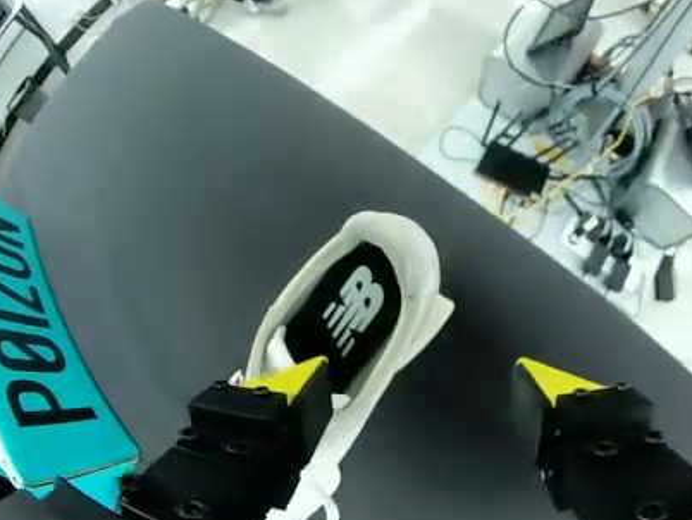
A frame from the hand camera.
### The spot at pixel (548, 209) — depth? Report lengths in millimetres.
The depth is 879 millimetres.

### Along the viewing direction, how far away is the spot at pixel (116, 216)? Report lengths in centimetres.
35.1 centimetres, roughly.

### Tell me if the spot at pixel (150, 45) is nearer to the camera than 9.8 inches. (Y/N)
N.

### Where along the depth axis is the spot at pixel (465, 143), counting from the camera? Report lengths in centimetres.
The depth is 97.8 centimetres.

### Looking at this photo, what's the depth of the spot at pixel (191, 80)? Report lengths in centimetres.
That's 37.6 centimetres.

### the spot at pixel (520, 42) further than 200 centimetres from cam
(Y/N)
N.

